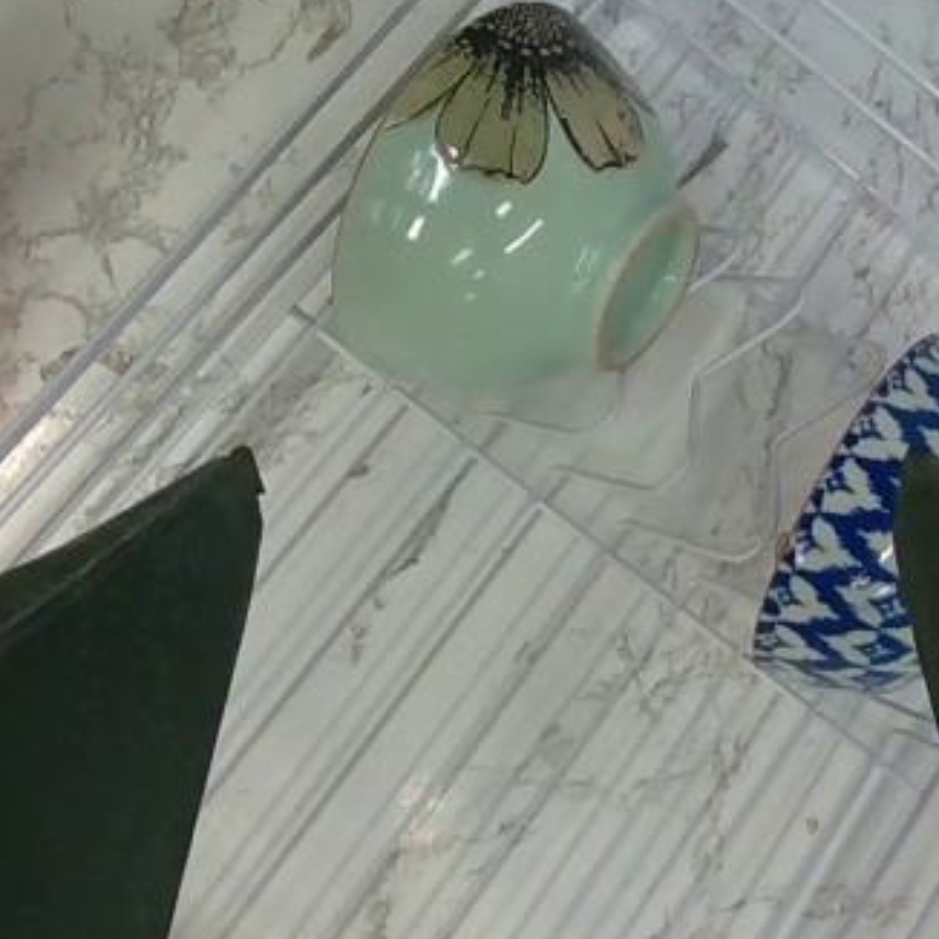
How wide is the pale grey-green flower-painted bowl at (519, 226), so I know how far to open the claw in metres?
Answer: 0.105
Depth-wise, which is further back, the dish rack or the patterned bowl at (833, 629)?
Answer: dish rack
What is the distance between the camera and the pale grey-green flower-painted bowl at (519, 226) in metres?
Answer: 0.285
